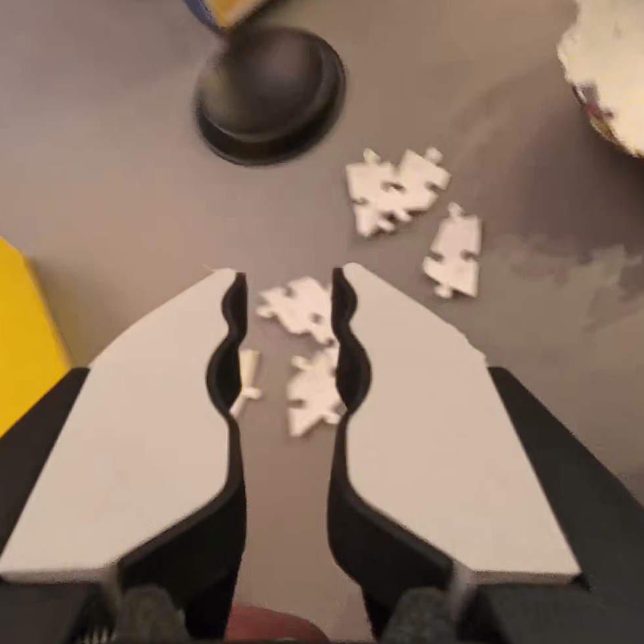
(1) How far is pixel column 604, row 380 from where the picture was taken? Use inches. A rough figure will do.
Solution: 9 inches or so.
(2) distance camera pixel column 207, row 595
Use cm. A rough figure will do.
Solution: Approximately 23 centimetres.
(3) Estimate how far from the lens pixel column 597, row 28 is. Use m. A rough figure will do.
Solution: Roughly 0.25 metres from the viewpoint.
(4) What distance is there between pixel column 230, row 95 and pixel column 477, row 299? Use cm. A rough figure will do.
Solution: My estimate is 17 centimetres.
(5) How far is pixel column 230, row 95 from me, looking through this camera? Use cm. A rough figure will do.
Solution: The depth is 29 centimetres.
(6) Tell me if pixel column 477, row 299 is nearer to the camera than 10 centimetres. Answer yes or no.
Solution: No
